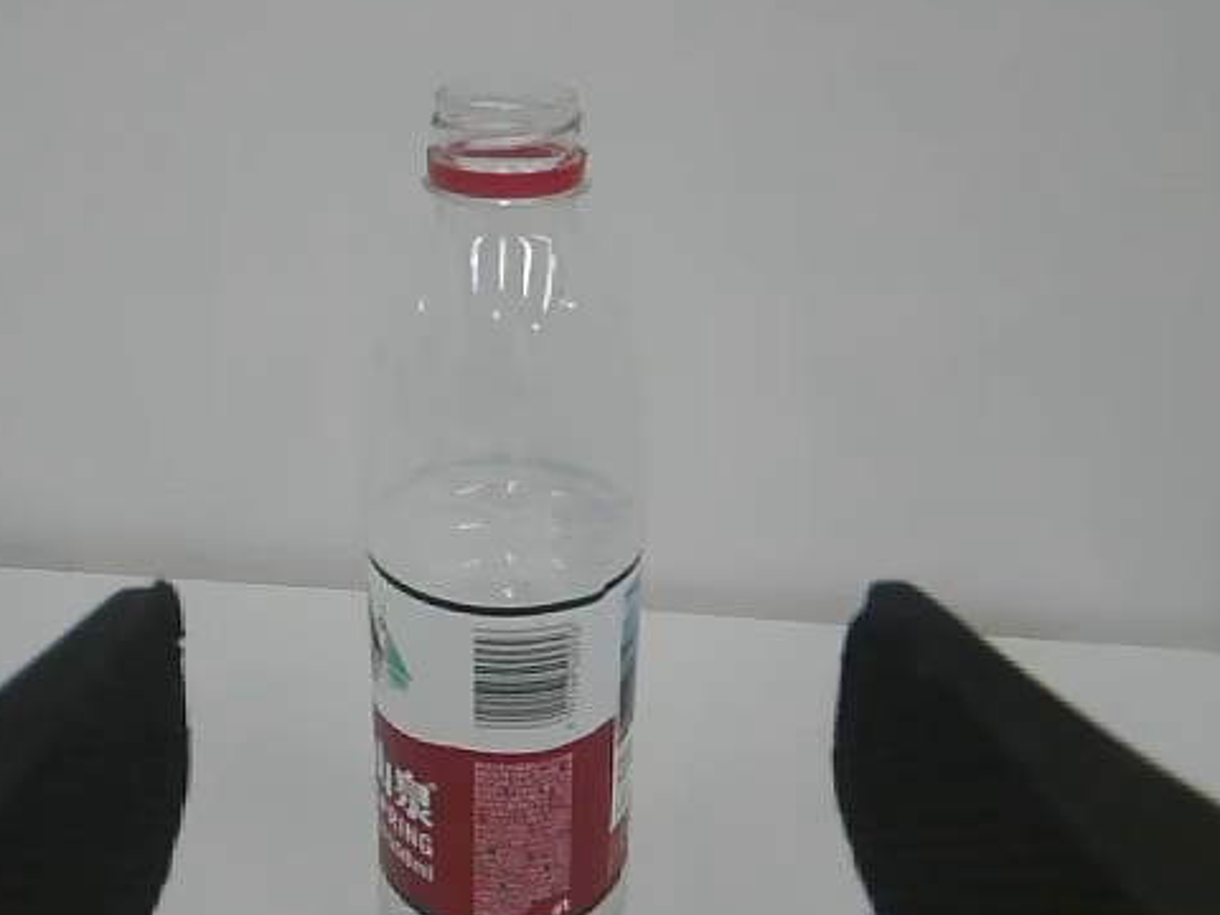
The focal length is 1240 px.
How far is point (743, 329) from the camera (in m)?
0.446
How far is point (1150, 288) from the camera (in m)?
0.427
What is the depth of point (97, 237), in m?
0.458
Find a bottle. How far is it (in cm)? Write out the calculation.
Pixel: (501, 456)
Endpoints: (369, 556), (639, 556)
Span in pixels = 639 - 369 = 270 px
Actual span ≈ 5.7 cm
Depth = focal length * actual span / span in pixels = 1240 * 5.7 / 270 = 26.2 cm
